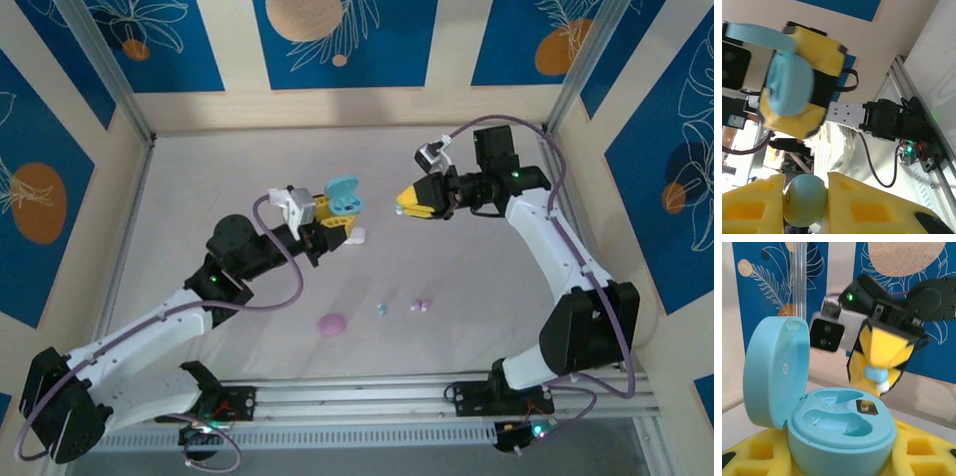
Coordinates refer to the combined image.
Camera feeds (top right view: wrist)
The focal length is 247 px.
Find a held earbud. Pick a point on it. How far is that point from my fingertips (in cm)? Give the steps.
Where the fingertips would meet: pixel (807, 184), depth: about 9.4 cm
Held earbud: pixel (805, 200), depth: about 7.8 cm
Ahead = object depth - fingertip depth = 7.8 - 9.4 = -1.6 cm
Right of the fingertips: about -0.1 cm
Down from the fingertips: about 0.0 cm
Straight-line distance = sqrt(ahead^2 + right^2 + down^2) = sqrt((-1.6)^2 + (-0.1)^2 + 0.0^2) = 1.6 cm
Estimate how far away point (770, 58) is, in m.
0.248
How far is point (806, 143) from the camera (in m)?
1.520
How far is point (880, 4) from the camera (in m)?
0.716
